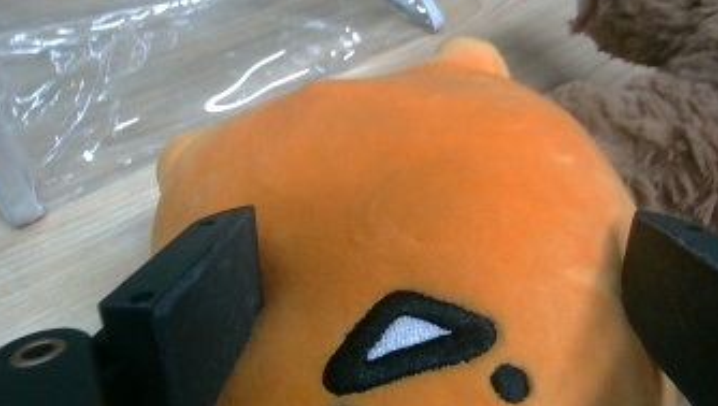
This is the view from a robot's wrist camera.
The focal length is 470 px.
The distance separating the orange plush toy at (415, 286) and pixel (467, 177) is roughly 2.5 cm.
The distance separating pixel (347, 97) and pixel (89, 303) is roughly 12.4 cm.
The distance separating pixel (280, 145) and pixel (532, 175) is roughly 5.6 cm.
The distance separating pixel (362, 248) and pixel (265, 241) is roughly 2.2 cm.
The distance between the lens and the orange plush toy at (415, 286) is 8.6 cm.
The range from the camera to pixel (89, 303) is 17.1 cm.
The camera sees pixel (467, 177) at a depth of 9.3 cm.
